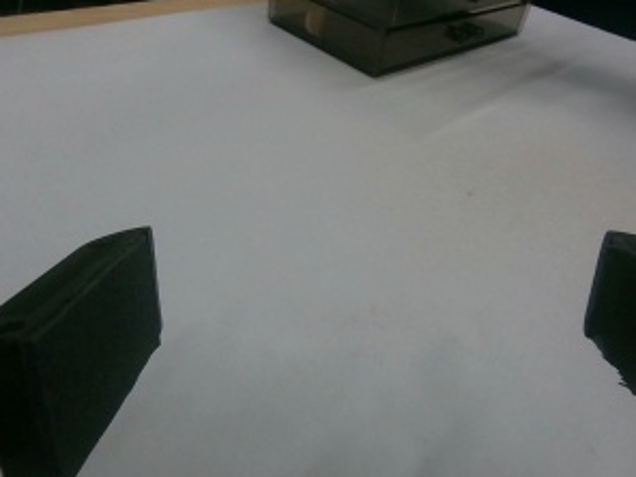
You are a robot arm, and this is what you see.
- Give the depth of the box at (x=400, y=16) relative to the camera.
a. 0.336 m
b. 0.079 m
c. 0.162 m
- a. 0.336 m
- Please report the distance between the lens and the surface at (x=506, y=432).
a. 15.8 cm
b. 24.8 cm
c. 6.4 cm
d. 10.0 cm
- a. 15.8 cm
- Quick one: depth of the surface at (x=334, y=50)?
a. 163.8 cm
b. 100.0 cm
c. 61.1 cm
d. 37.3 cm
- d. 37.3 cm
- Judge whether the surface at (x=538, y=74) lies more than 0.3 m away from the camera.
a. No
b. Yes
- b. Yes
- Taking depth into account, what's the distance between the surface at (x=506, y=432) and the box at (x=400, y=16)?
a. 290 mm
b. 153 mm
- a. 290 mm
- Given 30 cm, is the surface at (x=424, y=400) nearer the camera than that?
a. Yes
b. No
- a. Yes
